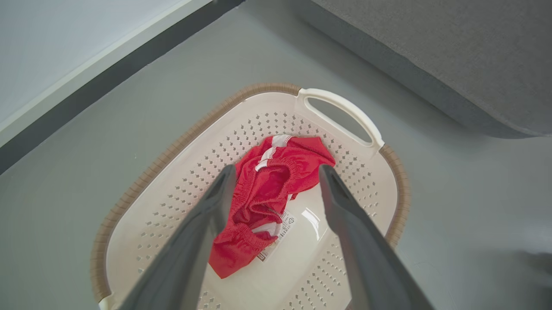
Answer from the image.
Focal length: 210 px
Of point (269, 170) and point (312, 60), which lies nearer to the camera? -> Closer: point (269, 170)
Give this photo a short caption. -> Gripper above red cloth in basket
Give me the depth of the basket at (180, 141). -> About 22.5 cm.
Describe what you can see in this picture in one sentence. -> A crumpled red and white piece of fabric lies inside a white perforated laundry basket with a tan rim on a grey floor, with two dark gripper fingers reaching in over it.
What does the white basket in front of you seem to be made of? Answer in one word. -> Plastic
